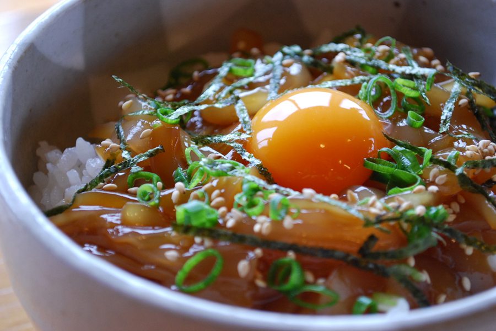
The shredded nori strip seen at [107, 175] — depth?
Depth: 0.177 meters.
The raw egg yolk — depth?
Depth: 0.180 meters.
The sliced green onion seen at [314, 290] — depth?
Depth: 0.147 meters.
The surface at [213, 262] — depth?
Depth: 0.153 meters.
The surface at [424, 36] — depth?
Depth: 0.229 meters.
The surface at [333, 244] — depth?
Depth: 0.155 meters.
